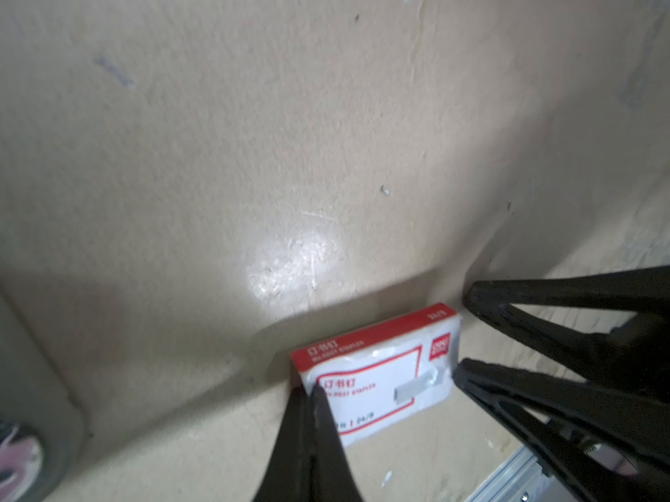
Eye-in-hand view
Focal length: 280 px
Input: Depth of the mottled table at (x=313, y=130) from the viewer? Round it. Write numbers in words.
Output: eight centimetres
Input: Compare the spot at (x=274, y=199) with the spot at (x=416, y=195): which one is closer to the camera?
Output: the spot at (x=274, y=199)
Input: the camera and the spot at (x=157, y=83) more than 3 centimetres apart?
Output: yes
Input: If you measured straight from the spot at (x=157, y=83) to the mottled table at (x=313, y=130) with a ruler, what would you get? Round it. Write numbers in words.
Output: four centimetres
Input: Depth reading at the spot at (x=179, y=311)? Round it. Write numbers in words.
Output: eight centimetres
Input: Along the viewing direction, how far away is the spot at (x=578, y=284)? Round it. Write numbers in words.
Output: twelve centimetres
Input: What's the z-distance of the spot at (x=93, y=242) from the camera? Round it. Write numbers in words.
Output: six centimetres
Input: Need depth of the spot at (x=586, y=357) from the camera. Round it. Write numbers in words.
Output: fourteen centimetres
